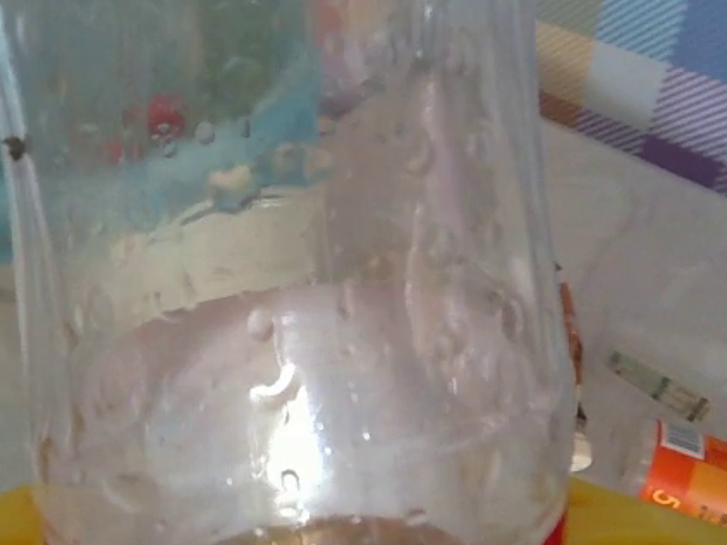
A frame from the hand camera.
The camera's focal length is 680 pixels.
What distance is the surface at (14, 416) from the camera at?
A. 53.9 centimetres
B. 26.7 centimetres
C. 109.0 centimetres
A

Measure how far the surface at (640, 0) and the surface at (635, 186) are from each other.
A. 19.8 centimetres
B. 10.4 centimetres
A

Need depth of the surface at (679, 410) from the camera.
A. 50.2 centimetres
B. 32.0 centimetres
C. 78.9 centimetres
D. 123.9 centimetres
A

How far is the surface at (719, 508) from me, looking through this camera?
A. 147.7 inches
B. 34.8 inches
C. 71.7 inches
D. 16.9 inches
D

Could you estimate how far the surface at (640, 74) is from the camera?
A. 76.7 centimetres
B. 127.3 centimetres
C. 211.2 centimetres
A

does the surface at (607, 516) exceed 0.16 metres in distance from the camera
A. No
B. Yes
A

